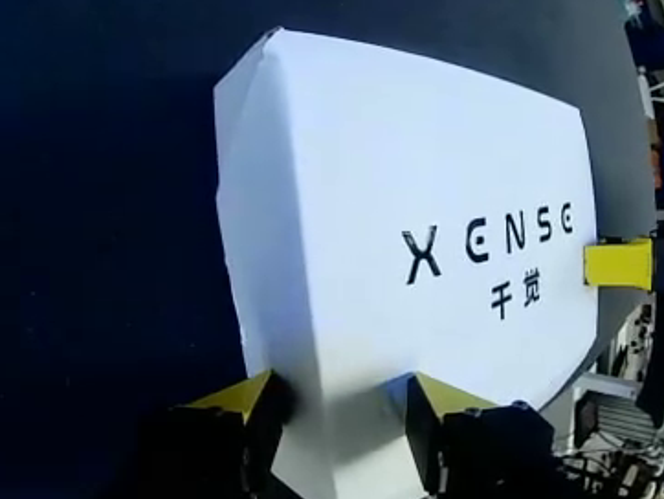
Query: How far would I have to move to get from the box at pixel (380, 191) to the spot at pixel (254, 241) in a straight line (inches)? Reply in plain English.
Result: The distance from the box at pixel (380, 191) to the spot at pixel (254, 241) is 1.4 inches.
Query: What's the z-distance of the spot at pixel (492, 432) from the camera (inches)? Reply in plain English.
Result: The spot at pixel (492, 432) lies at roughly 2.8 inches from the camera.
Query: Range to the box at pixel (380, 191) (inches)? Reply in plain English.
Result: The box at pixel (380, 191) has a depth from the camera of 3.9 inches.
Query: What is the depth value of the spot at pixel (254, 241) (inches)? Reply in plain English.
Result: The distance from the camera to the spot at pixel (254, 241) is 4.1 inches.
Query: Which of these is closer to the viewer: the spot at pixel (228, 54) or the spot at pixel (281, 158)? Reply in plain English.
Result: Between the spot at pixel (228, 54) and the spot at pixel (281, 158), the one closer to the camera is the spot at pixel (281, 158).
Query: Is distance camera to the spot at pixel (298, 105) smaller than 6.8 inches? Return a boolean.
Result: True
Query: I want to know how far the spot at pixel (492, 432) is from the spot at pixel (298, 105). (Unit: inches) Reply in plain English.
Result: The segment joining the spot at pixel (492, 432) and the spot at pixel (298, 105) has a length of 3.4 inches.
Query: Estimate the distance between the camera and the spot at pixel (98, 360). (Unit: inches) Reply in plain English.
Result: Looking through the camera, the spot at pixel (98, 360) is about 3.9 inches away.
